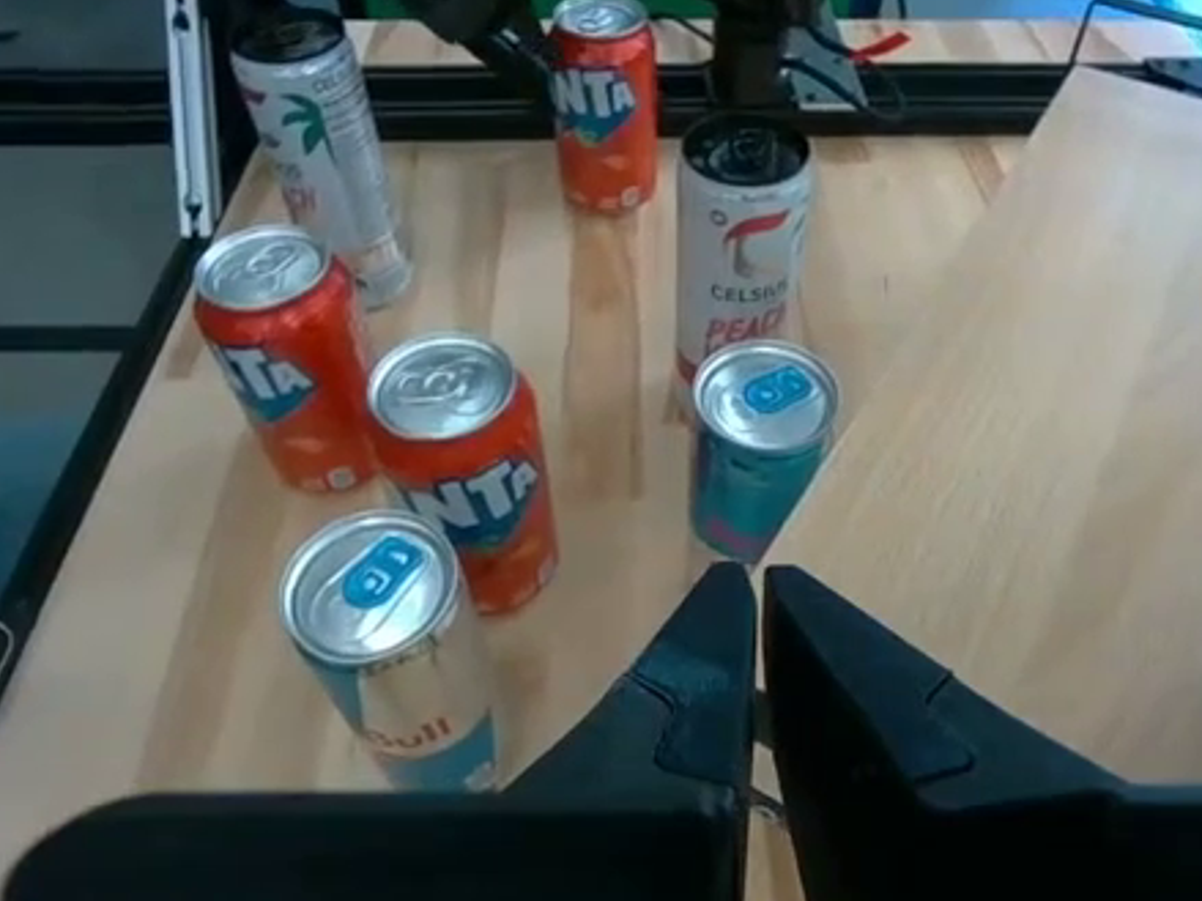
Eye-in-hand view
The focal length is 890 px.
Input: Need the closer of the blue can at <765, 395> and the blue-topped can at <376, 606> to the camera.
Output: the blue-topped can
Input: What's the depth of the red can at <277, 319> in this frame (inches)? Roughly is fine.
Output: 14 in
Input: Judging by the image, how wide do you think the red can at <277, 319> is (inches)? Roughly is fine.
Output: 2 in
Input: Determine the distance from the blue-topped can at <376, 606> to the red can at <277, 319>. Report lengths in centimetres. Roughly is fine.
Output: 16 cm
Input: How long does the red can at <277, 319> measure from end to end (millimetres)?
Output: 125 mm
